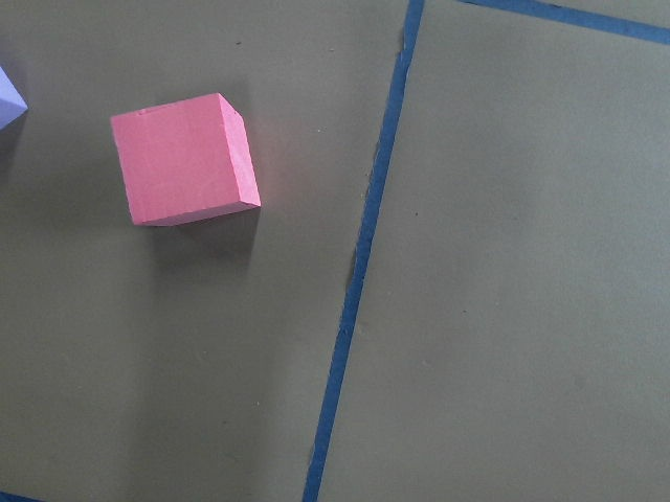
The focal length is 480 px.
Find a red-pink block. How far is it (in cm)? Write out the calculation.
Position in the image: (183, 158)
Endpoints: (122, 175), (248, 147)
Apparent size = √((248 − 122)² + (175 − 147)²) = 129 px
Physical size ≈ 7.8 cm
Depth = focal length × physical size / apparent size = 480 × 7.8 / 129 = 29.0 cm
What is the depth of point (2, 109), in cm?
30.7
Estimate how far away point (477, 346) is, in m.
0.325
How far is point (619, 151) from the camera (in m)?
0.319
